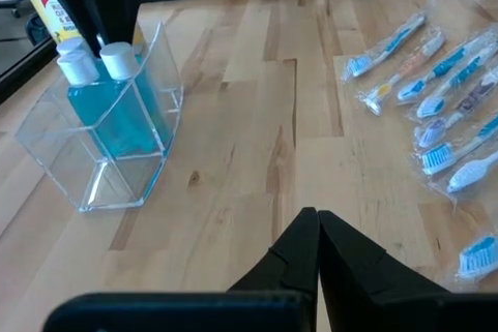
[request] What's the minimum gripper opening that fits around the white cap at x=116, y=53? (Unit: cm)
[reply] 2.2
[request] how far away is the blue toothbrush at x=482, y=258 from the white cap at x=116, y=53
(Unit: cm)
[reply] 28.1
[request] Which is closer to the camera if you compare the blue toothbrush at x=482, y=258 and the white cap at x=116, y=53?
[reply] blue toothbrush
